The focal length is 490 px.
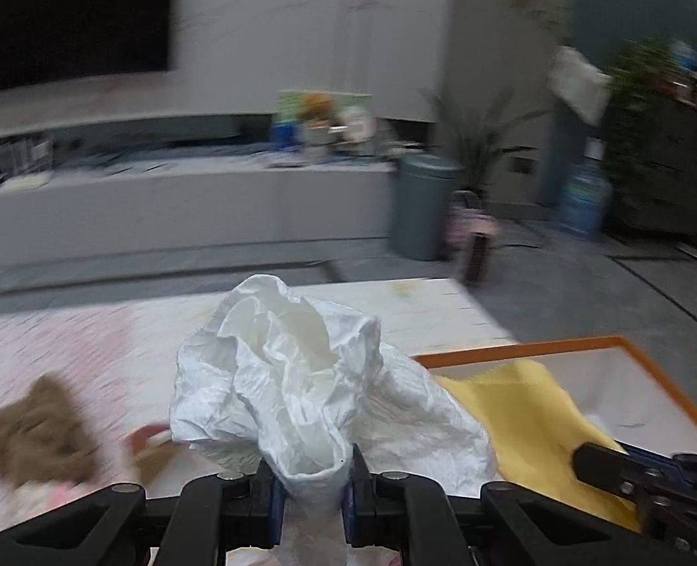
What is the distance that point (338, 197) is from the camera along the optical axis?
192.9 cm

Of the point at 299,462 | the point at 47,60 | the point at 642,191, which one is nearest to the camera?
the point at 299,462

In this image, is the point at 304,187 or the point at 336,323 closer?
the point at 336,323

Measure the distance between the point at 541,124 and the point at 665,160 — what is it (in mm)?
836

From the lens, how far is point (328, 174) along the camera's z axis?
1.87 metres

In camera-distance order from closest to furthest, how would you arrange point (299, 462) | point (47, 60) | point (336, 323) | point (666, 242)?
1. point (299, 462)
2. point (336, 323)
3. point (47, 60)
4. point (666, 242)

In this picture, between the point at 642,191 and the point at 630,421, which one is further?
the point at 642,191

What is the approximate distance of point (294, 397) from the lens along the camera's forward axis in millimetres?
127

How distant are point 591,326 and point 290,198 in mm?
1234

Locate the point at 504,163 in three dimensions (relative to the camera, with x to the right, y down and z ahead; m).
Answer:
(0.822, -0.644, 2.442)

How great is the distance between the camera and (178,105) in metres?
1.79

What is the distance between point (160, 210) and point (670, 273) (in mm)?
2573

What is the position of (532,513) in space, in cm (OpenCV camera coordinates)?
(3.7, 4.4, 8.3)

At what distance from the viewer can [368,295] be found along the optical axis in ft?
2.52

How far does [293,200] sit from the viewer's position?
1.88m

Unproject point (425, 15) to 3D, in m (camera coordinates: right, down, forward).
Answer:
(0.358, -1.207, 1.933)

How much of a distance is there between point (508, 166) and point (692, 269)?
1361 millimetres

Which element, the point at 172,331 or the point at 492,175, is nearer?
the point at 172,331

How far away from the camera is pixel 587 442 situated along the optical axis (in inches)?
7.50

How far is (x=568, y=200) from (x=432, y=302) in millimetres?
2093

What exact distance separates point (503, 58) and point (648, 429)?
2161 millimetres

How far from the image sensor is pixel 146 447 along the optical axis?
1.141 ft

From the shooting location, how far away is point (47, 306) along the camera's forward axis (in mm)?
1395
